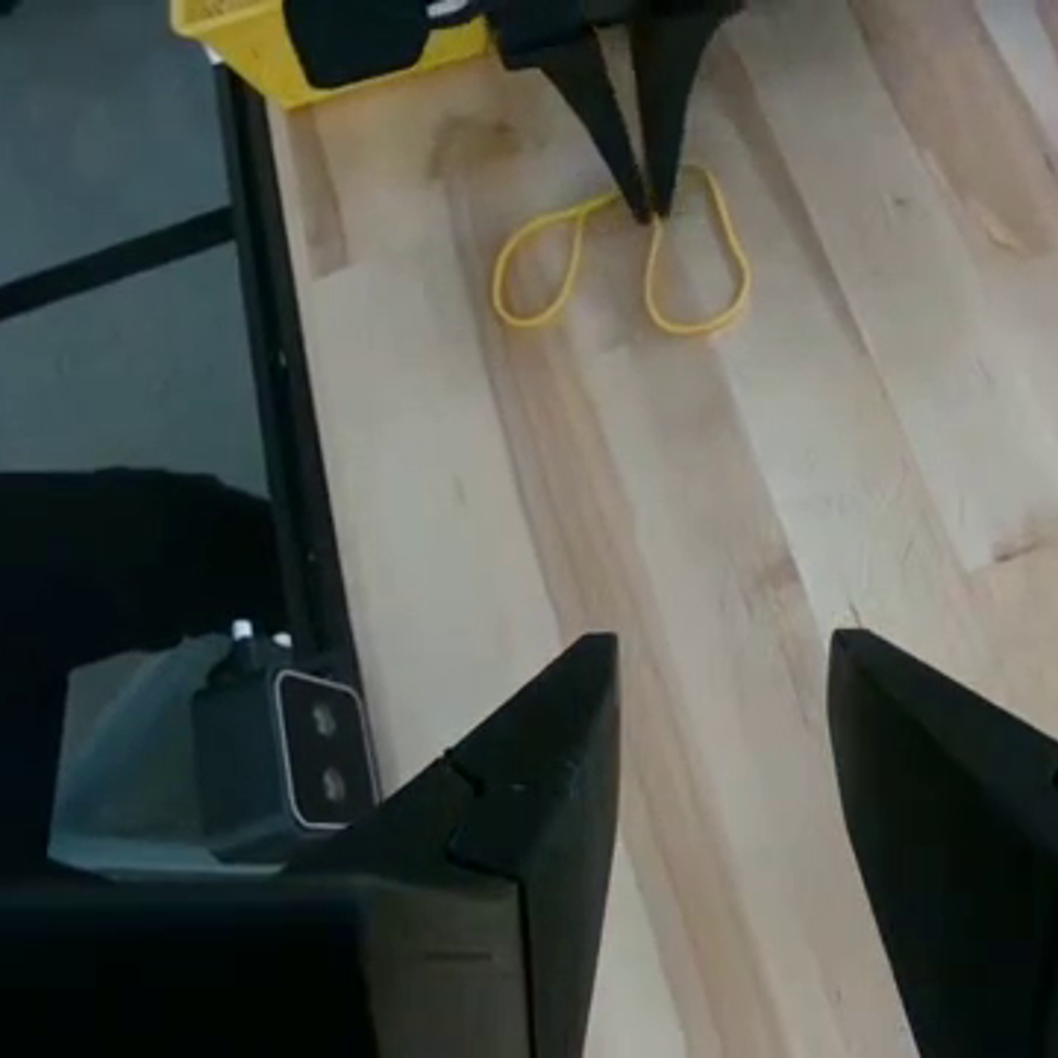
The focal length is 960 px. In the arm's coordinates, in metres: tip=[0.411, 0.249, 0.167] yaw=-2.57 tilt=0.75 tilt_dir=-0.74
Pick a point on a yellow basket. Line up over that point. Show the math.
Yellow basket: at (263, 45)
Where the gripper would land: (836, 802)
Offset right in the image ~ -0.189 m
Offset up in the image ~ 0.265 m
Image right, in the arm's axes = (cos(yaw), sin(yaw)) = (cos(-2.57), sin(-2.57)) = (-0.841, -0.541)
Image up, in the arm's axes = (-sin(yaw), cos(yaw)) = (0.541, -0.841)
Move = offset right * image right + offset up * image up = -0.189 * (-0.841, -0.541) + 0.265 * (0.541, -0.841) = (0.302, -0.121) m
New position = tip + move = (0.411, 0.249) + (0.302, -0.121) = (0.713, 0.128) m
Length of the move = sqrt(0.302**2 + (-0.121)**2) = 0.325 m
Lined up before moving (within 0.02 m)? 0.325 >= 0.02, so no
